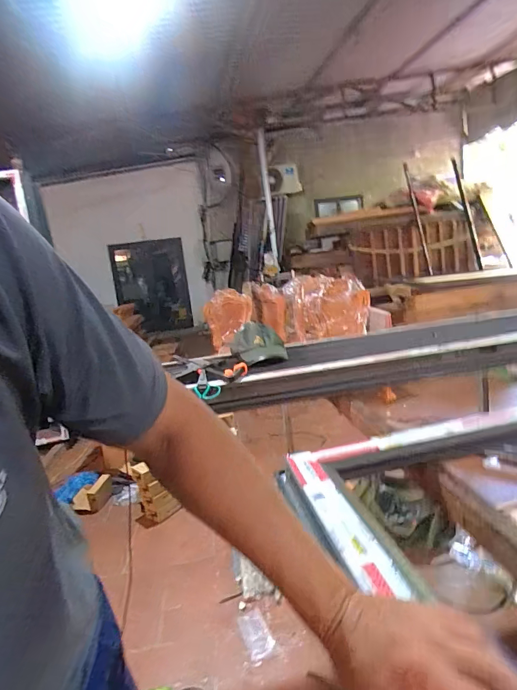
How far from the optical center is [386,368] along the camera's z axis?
3.709 ft

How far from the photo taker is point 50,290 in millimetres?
251

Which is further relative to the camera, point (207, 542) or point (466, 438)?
point (207, 542)

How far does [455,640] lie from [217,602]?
4.710 feet

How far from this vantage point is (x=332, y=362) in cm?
113.8

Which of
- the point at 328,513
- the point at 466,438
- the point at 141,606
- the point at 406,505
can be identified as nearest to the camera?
the point at 328,513

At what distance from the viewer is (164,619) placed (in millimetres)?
1455

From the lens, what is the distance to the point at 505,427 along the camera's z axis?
741 mm

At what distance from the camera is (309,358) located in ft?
4.018

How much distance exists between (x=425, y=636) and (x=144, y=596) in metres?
1.581

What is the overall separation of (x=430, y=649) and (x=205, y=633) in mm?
1372

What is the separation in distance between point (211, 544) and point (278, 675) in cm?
67.3

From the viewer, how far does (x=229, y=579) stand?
5.292ft

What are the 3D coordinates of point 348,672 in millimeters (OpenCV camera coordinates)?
(73, 265, 317)

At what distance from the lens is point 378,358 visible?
45.00 inches

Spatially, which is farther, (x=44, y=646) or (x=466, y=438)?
(x=466, y=438)

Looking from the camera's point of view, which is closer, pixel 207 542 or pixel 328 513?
pixel 328 513

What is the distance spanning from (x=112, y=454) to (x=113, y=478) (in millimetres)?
217

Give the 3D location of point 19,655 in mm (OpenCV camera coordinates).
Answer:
(-173, 225, 284)

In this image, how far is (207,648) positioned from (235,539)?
1.290 m

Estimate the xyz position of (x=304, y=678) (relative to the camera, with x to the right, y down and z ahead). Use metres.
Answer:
(0.139, 1.014, 1.192)

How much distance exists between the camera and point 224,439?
1.241ft

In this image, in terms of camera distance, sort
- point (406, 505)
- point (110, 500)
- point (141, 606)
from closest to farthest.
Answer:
point (141, 606) < point (406, 505) < point (110, 500)
